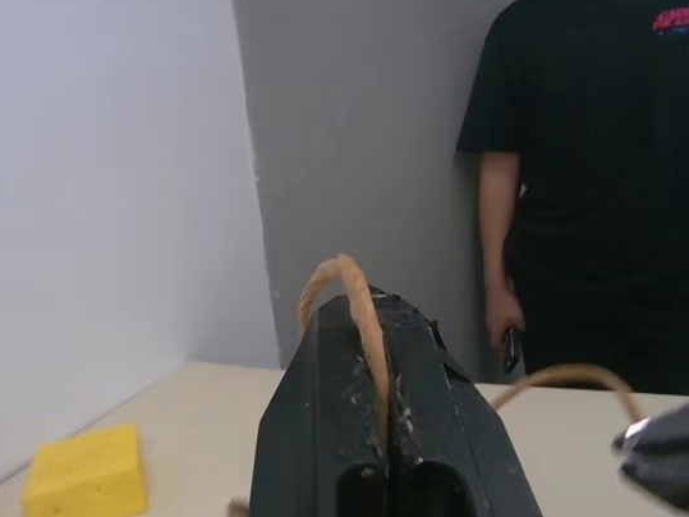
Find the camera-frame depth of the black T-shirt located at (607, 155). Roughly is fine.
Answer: about 87 centimetres
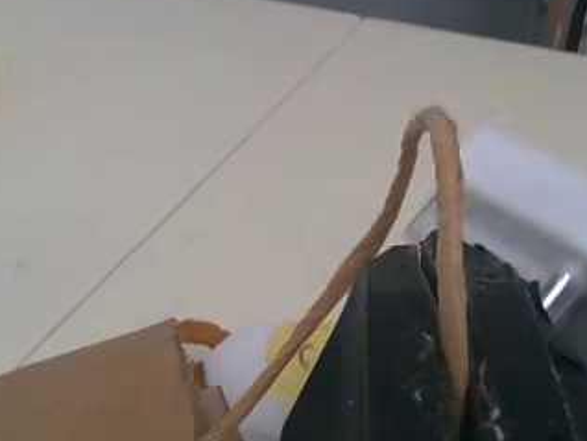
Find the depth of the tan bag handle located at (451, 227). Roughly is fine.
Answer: about 8 centimetres
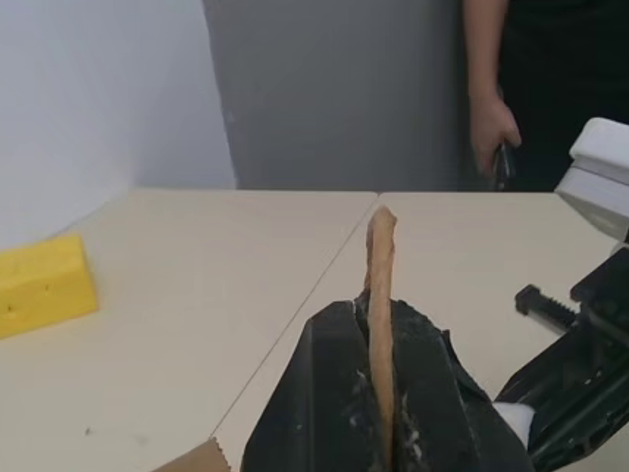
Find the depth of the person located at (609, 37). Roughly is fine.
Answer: about 90 centimetres
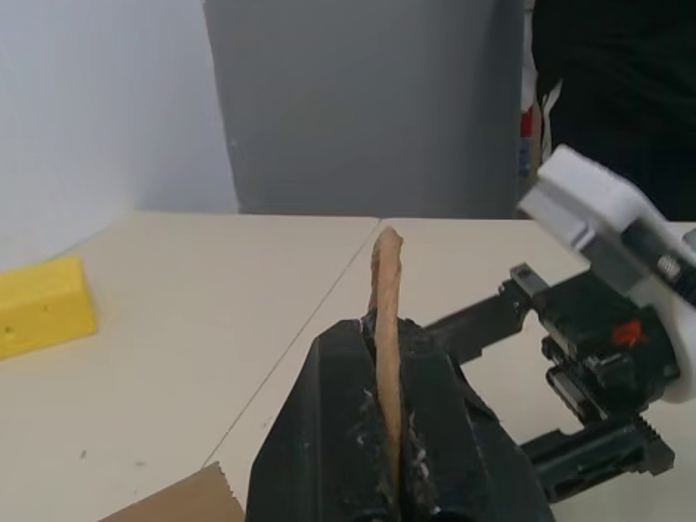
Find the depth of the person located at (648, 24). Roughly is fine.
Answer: about 91 centimetres
